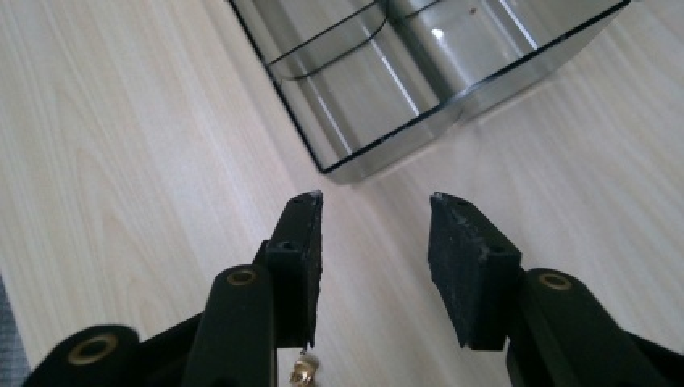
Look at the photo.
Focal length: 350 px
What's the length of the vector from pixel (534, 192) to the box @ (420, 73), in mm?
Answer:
Approx. 77 millimeters.
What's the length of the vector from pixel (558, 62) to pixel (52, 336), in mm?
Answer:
Approx. 280 millimeters.
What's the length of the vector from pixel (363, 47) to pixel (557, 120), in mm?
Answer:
Approx. 98 millimeters.
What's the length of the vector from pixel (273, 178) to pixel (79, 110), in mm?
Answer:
Approx. 122 millimeters.
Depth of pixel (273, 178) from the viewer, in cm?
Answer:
Approx. 17.6 centimeters.
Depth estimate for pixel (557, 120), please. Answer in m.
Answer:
Approx. 0.160 meters.
